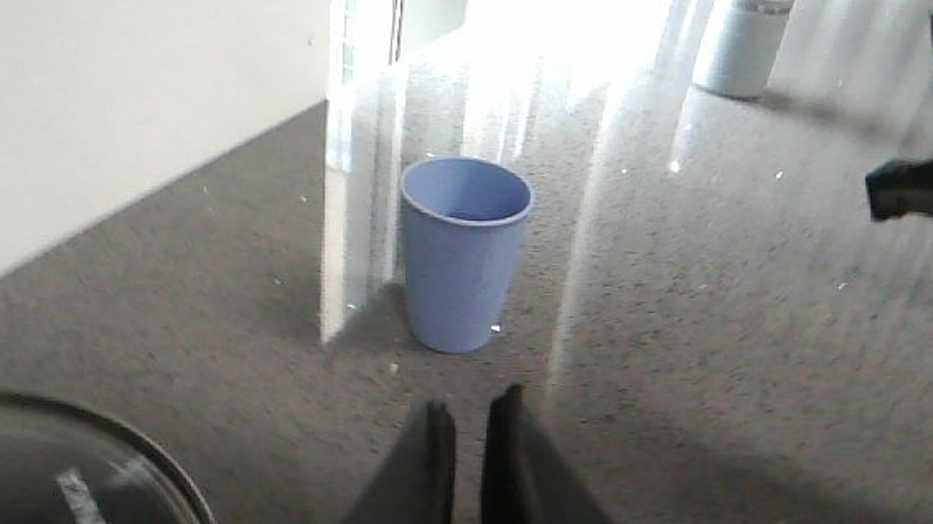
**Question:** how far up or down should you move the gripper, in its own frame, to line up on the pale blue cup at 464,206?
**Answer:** It's 0.10 m down.

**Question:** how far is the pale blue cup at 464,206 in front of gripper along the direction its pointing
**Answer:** The pale blue cup at 464,206 is 0.40 m ahead.

